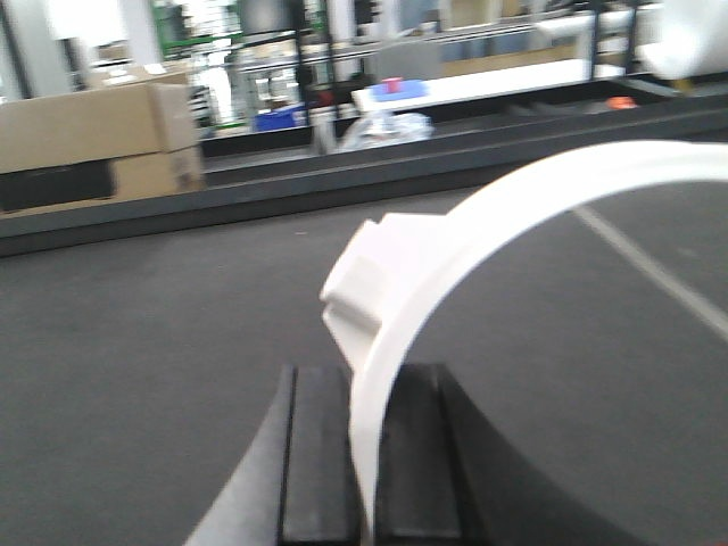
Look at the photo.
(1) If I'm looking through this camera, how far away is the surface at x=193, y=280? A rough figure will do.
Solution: The depth is 956 mm.
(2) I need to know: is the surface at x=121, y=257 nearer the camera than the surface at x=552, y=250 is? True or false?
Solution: false
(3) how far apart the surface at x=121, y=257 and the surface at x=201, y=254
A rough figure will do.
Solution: The distance is about 168 mm.
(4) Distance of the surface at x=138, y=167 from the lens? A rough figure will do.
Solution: Looks like 1185 mm.
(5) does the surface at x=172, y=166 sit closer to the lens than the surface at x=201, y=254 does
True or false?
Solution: false
